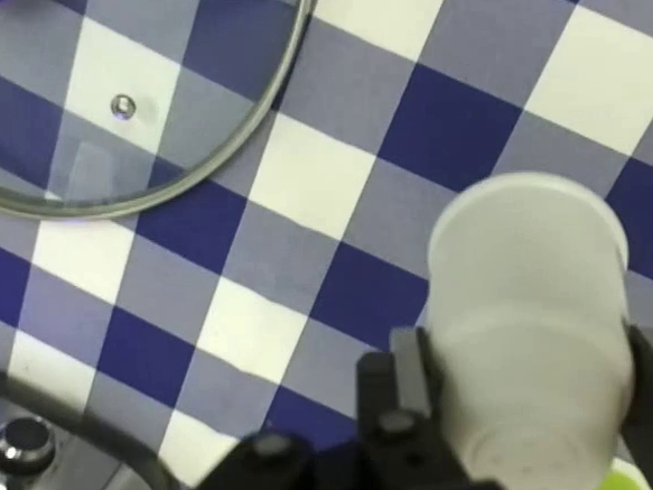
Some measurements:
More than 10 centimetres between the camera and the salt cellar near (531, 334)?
yes
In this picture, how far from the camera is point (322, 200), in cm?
34.8 centimetres, roughly.
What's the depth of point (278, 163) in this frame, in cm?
About 34.8 centimetres from the camera.
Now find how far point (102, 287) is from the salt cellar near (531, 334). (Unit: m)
About 0.289 metres, straight-line.
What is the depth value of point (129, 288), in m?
About 0.393 metres from the camera.
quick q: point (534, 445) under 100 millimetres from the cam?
no
